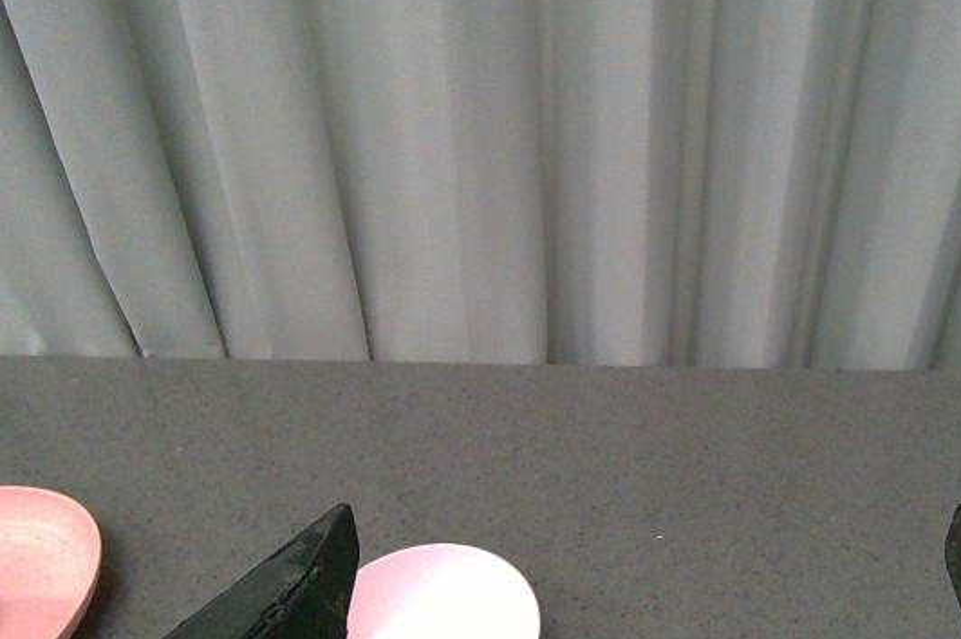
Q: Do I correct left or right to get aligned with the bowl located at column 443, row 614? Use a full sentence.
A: With the gripper as reference, the bowl located at column 443, row 614 sits to the left.
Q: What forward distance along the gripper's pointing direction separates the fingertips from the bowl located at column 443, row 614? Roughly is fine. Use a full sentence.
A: The bowl located at column 443, row 614 lies ahead of the gripper tips, along the gripper axis, by 9 inches.
